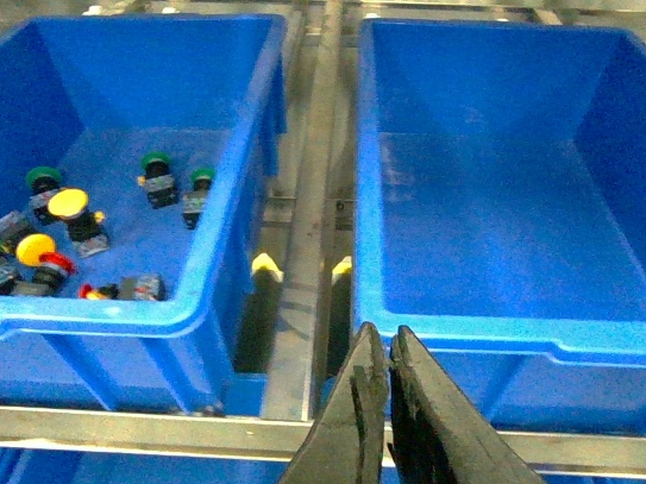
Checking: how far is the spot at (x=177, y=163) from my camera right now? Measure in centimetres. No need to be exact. approximately 67 cm
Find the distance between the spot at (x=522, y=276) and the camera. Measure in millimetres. approximately 531 mm
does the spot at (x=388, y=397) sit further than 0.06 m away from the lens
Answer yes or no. yes
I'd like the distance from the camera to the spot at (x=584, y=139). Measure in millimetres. approximately 678 mm
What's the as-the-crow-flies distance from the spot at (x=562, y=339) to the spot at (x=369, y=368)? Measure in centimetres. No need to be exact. approximately 23 cm
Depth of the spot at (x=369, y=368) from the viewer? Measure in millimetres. approximately 82 mm
